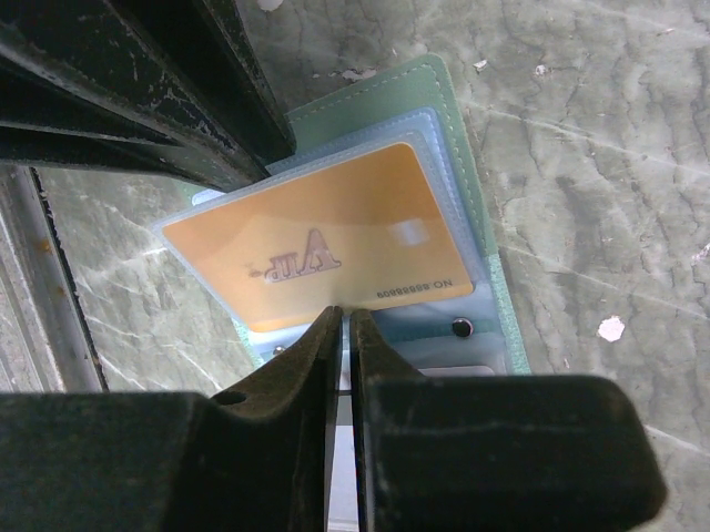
the spot at pixel 536,18 to the open card holder near 457,128 straight line: 3.3 cm.
the spot at pixel 87,114 distance from lens: 8.7 cm.
extra camera distance the spot at pixel 82,284 compared to the open card holder near 457,128: 7.9 cm.
